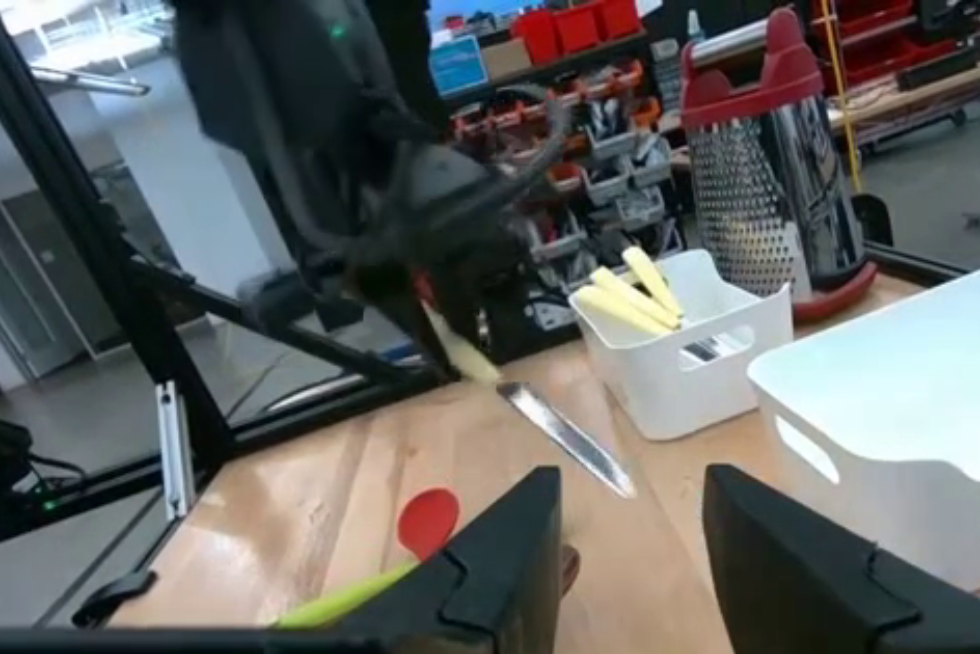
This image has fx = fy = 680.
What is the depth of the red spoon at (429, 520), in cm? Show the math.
True span ~ 4.4 cm
Opposite edges: (404, 546), (453, 497)
Span in the image = sqrt((453 - 404)**2 + (546 - 497)**2) = 69 px
Depth = focal length * true span / span in the image = 680 * 4.4 / 69 = 43.4 cm
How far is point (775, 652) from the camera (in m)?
0.08
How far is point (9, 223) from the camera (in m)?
4.58
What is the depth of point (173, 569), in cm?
55.8
